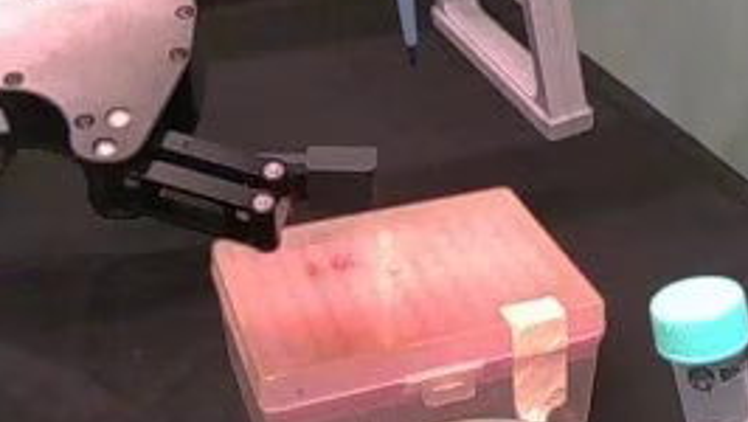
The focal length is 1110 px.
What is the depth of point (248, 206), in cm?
27.9
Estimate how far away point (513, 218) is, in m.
0.410
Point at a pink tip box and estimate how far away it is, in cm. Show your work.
Pixel: (392, 322)
Edge pixels: (239, 378), (590, 284)
Span in pixels = √((590 - 239)² + (378 - 284)²) = 363 px
True span ≈ 11.9 cm
Distance = focal length · true span / span in pixels = 1110 · 11.9 / 363 = 36.4 cm
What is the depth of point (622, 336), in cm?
43.7
